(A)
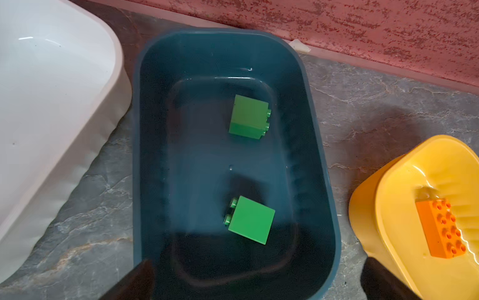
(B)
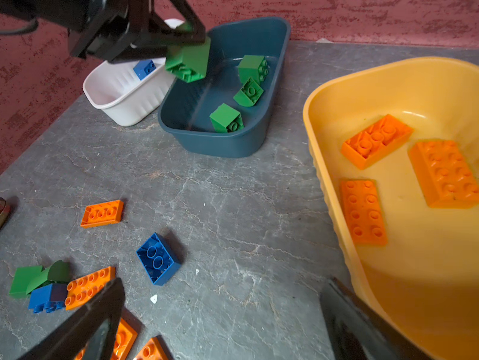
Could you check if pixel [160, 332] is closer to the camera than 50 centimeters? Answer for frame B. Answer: yes
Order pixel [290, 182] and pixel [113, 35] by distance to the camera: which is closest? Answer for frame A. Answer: pixel [113, 35]
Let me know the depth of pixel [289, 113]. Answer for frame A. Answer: approximately 24.5 centimeters
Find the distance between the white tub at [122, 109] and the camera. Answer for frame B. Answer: approximately 34.5 centimeters
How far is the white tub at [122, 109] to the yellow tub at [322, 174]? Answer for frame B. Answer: approximately 34.6 centimeters
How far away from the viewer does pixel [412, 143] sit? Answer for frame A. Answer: approximately 29.0 centimeters
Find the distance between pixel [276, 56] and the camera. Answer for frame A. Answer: approximately 23.4 centimeters
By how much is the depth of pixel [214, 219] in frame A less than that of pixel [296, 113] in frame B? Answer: 9.0 centimeters
